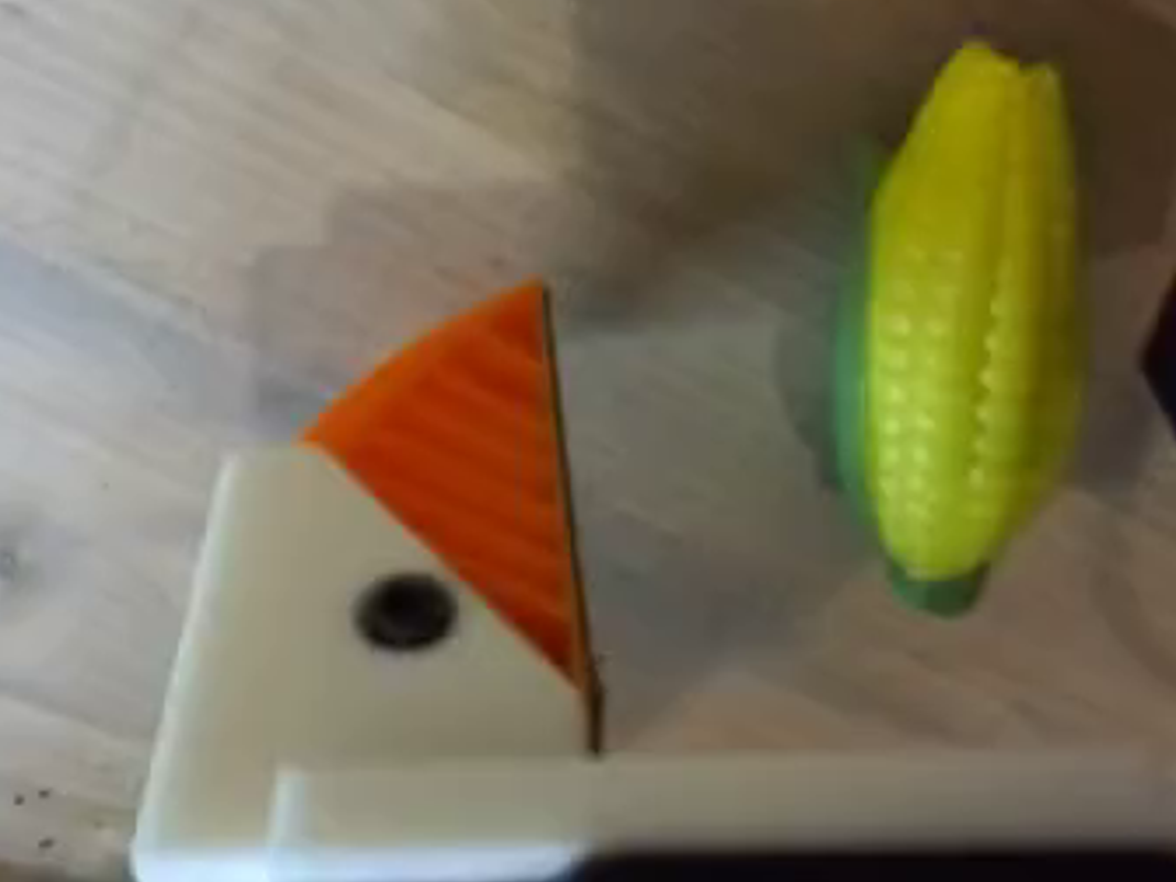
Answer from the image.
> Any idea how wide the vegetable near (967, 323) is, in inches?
About 1.5 in
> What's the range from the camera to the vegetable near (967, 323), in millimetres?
About 185 mm
